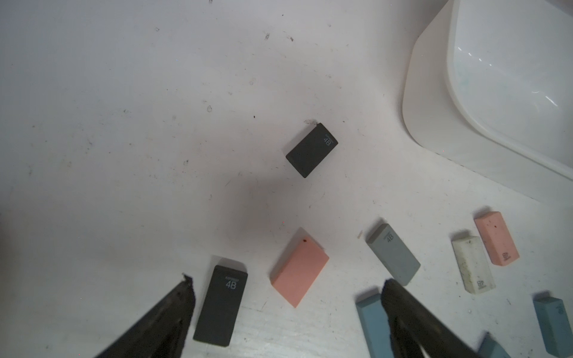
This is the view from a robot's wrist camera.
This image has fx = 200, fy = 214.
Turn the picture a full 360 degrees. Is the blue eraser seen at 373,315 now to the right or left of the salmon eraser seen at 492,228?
left
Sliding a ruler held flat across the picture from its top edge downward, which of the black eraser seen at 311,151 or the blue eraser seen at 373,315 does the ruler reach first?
the black eraser
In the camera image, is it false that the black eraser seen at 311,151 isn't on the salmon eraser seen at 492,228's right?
no
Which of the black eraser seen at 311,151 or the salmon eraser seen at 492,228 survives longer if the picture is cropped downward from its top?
the salmon eraser
